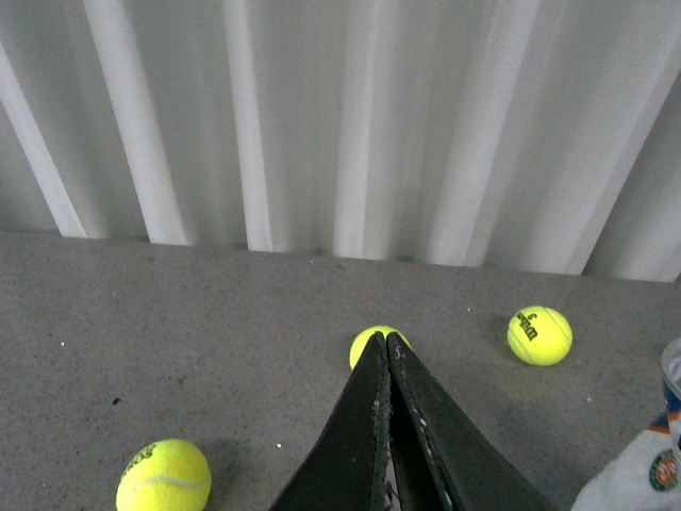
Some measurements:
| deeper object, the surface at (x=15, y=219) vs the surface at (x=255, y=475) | The surface at (x=15, y=219) |
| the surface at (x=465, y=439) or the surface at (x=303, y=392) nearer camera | The surface at (x=465, y=439) |
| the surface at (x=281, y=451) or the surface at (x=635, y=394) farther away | The surface at (x=635, y=394) |
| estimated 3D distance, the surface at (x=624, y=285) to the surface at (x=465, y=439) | 28.6 inches |
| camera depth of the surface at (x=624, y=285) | 25.9 inches |
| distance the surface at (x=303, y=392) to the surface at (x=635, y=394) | 14.8 inches |
